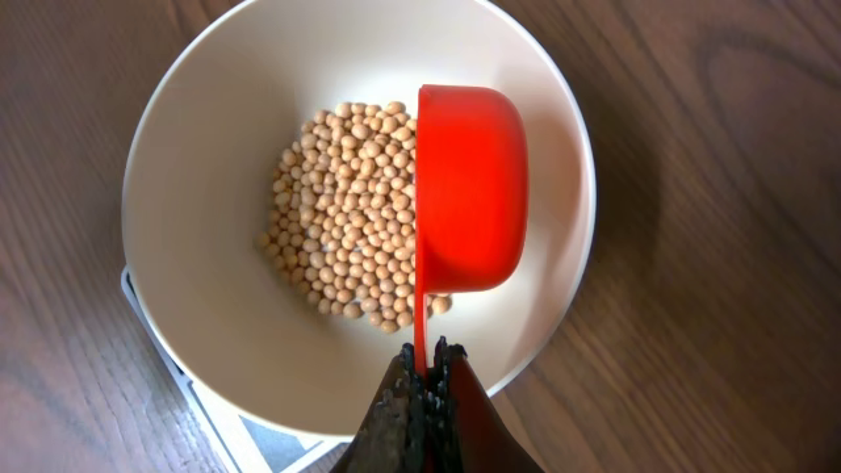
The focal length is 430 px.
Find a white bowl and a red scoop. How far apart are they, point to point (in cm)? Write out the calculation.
White bowl: pixel (291, 57), depth ≈ 18.4 cm
Red scoop: pixel (471, 172), depth ≈ 10.4 cm
Gap across the image ≈ 9.2 cm
Depth gap = 18.4 - 10.4 = 8.0 cm
Total distance = √(gap across the image² + depth gap²) = √(9.2² + 8.0²) = 12.2 cm
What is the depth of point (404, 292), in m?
0.20
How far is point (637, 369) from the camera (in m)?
0.23
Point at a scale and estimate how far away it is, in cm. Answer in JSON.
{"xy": [255, 448], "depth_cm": 22.6}
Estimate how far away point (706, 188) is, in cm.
23.4
